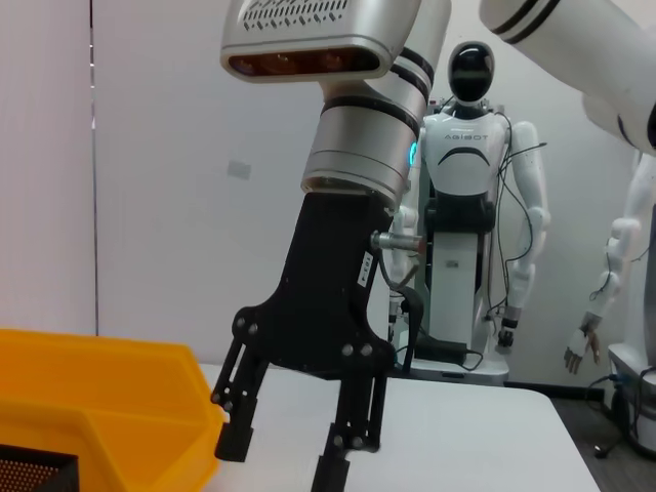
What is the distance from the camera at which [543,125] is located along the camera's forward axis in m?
2.60

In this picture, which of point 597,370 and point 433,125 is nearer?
point 433,125

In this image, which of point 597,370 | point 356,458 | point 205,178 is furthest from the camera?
point 597,370

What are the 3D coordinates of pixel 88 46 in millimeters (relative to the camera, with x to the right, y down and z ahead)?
(-301, -262, 817)

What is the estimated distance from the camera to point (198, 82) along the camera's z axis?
0.81 m

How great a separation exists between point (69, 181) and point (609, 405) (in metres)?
2.56

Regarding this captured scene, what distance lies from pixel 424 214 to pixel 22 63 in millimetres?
1921

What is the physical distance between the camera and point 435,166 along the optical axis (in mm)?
2333

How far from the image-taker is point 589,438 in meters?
2.46

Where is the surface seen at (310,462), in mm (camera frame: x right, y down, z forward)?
(-10, 195, 572)

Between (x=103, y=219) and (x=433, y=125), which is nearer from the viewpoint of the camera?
(x=103, y=219)

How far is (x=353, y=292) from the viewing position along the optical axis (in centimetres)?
34.4

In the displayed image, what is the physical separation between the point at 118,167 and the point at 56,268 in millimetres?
156

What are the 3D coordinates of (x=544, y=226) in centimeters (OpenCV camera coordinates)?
(79.1, -8.0, 222.4)

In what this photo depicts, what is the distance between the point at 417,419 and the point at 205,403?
26.5 centimetres

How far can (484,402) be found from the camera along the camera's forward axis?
2.386 feet

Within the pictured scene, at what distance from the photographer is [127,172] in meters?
0.83

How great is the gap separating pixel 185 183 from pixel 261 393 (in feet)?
0.96

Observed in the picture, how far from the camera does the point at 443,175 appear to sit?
2.34 m

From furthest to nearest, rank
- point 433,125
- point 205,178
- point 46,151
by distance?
point 433,125, point 205,178, point 46,151

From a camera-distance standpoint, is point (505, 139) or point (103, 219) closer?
point (103, 219)

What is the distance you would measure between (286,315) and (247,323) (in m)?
0.02

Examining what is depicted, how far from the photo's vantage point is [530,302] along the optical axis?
8.984 ft
